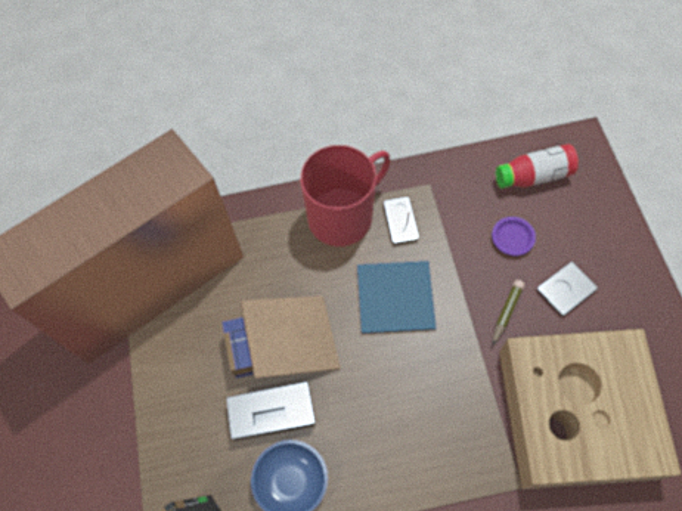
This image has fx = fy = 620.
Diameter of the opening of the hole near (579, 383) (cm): 5
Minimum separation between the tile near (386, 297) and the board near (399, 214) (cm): 3
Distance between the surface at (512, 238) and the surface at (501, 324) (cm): 13
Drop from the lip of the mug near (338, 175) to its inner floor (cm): 10
